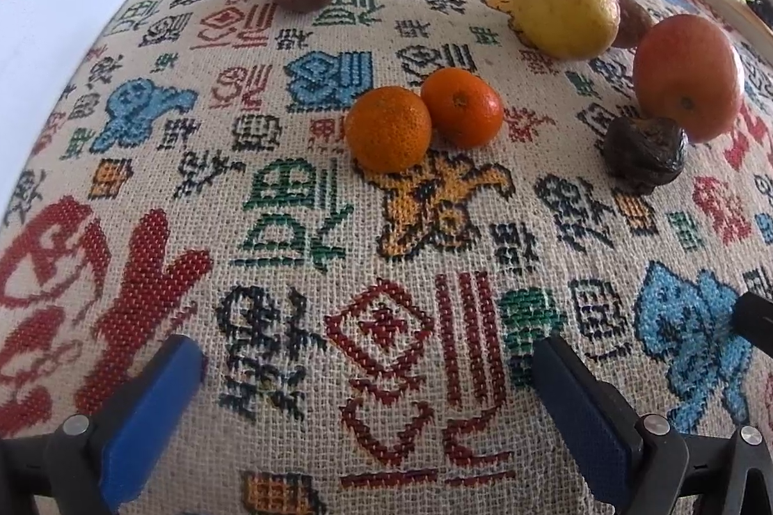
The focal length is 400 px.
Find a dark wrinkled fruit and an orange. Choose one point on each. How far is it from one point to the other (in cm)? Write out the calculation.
Dark wrinkled fruit: pixel (645, 151), depth: about 12.5 cm
Orange: pixel (389, 128), depth: about 13.1 cm
Difference in the image plane: about 10.2 cm
Depth difference = 13.1 - 12.5 = 0.6 cm
Total distance = sqrt(difference in the image plane^2 + depth difference^2) = sqrt(10.2^2 + 0.6^2) = 10.2 cm
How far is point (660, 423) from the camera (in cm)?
6.1
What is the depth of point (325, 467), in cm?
9.3
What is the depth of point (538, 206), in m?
0.139
